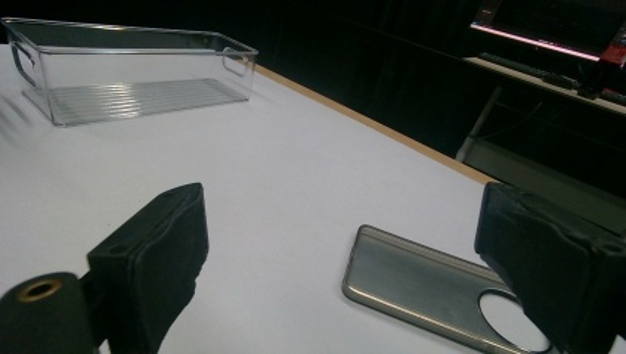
- What's the camera depth reading for the spot at pixel (80,31)? Tell me briefly.
- Depth: 36.9 cm.
- Estimate depth: the spot at pixel (107,84). Tell me briefly.
- The camera is 32.2 cm from the spot at pixel (107,84).
- farther from camera: the spot at pixel (518,205) or the spot at pixel (24,74)? Tell me briefly.
- The spot at pixel (24,74), it's more distant.
- In three-dimensional space, how far apart are the spot at pixel (518,205) and the spot at pixel (294,196)? Tell me briefly.
- They're about 23.9 cm apart.
